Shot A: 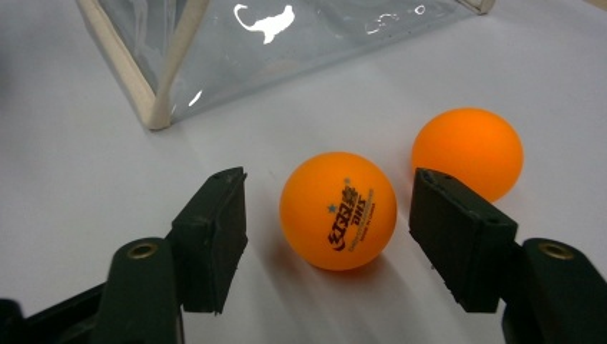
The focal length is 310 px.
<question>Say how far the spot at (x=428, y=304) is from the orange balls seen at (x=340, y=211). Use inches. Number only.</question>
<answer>2.1</answer>
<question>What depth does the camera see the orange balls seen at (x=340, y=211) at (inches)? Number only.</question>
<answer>3.5</answer>
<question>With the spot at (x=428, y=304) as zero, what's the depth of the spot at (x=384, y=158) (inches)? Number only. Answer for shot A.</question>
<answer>1.4</answer>
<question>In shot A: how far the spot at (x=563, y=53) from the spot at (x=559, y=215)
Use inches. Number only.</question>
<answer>5.3</answer>
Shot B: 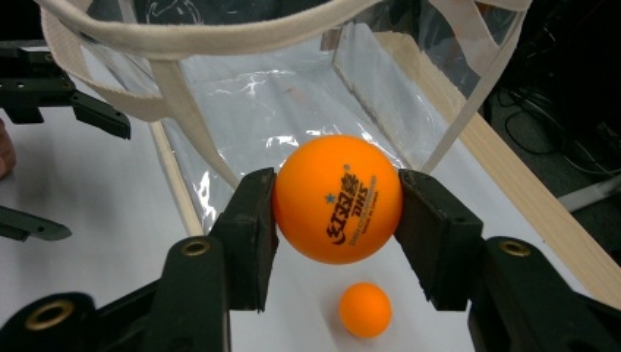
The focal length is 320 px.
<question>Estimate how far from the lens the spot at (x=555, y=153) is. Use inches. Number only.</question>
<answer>55.3</answer>
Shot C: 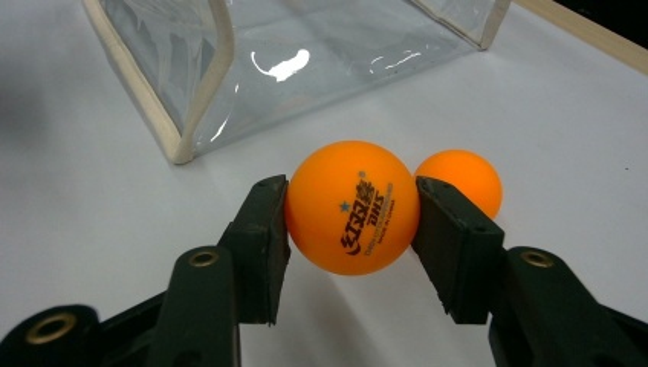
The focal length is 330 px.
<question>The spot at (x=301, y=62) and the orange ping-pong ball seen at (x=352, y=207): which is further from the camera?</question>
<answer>spot at (x=301, y=62)</answer>
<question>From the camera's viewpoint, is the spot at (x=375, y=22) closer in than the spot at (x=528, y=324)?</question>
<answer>No.</answer>
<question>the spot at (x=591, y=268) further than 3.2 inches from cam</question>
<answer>Yes.</answer>
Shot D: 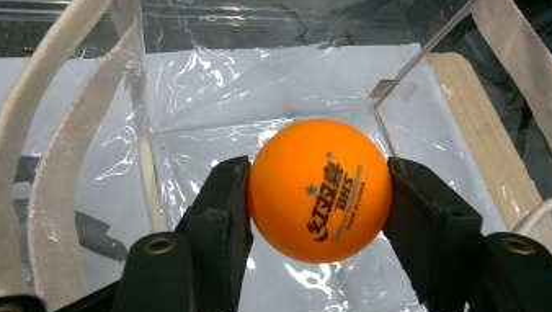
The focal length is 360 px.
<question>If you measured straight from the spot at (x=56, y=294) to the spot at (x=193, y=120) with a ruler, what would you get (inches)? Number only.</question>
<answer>8.7</answer>
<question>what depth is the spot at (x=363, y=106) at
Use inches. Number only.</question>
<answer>15.0</answer>
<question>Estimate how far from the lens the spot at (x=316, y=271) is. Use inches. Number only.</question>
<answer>11.6</answer>
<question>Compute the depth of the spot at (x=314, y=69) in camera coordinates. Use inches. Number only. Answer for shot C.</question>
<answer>9.0</answer>
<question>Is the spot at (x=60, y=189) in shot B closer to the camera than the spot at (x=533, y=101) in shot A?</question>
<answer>No.</answer>
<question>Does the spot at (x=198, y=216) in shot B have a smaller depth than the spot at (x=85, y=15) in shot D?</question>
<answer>No.</answer>
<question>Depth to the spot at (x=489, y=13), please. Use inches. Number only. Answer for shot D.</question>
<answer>8.9</answer>
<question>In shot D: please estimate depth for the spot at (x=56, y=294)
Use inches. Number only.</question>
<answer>4.8</answer>
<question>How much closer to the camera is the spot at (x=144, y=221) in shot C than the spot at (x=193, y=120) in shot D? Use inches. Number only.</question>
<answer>6.8</answer>
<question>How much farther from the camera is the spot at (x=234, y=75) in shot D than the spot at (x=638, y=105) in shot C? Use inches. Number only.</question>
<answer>4.9</answer>
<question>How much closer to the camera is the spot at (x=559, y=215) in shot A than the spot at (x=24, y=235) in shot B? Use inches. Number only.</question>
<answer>1.8</answer>
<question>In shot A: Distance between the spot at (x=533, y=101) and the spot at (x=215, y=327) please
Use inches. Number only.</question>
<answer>7.8</answer>
